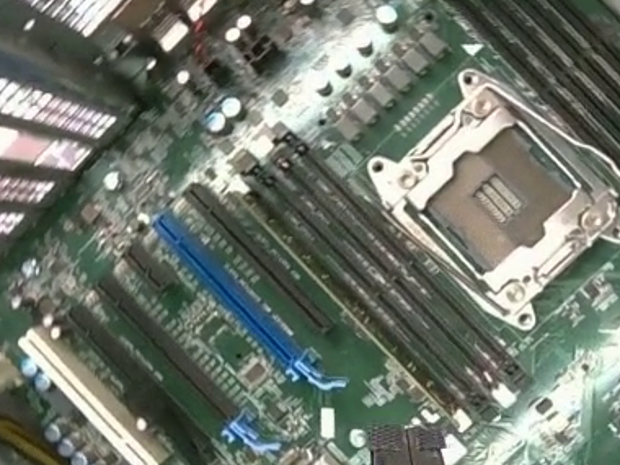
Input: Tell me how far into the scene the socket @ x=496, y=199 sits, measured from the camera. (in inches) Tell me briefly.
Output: About 11.0 inches.
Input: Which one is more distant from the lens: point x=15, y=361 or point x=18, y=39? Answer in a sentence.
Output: Point x=15, y=361 sits farther back.
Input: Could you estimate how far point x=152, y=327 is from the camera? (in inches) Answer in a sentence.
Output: The camera is 12.1 inches from point x=152, y=327.
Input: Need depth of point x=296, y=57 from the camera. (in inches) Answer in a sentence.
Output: That's 11.7 inches.
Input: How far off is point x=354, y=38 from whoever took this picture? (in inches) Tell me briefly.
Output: Estimated at 11.3 inches.
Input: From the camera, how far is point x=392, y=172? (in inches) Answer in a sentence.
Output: The depth is 11.3 inches.
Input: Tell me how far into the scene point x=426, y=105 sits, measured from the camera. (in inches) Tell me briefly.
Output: Roughly 11.3 inches from the viewpoint.
